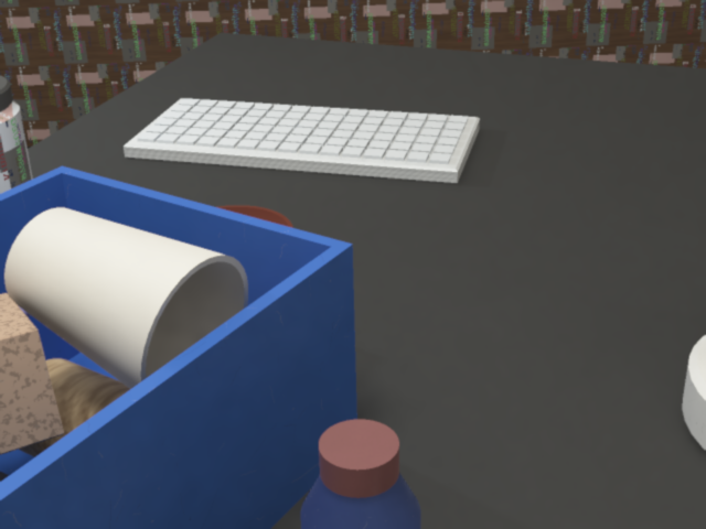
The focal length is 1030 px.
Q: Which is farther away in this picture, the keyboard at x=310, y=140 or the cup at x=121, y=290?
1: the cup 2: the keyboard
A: 2
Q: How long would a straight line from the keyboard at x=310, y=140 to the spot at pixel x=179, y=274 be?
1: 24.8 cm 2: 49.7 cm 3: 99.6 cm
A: 2
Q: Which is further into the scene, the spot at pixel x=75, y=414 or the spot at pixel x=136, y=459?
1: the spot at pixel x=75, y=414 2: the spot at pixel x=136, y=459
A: 1
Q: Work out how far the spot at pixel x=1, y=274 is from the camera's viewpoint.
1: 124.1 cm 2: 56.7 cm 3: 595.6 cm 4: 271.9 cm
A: 2
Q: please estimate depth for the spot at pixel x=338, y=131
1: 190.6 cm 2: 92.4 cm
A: 2
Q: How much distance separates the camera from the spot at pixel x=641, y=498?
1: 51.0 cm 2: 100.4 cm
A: 1
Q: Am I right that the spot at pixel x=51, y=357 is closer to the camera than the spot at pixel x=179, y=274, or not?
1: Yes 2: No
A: 2
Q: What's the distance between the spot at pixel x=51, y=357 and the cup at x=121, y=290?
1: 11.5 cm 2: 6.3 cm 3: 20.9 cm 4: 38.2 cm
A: 3
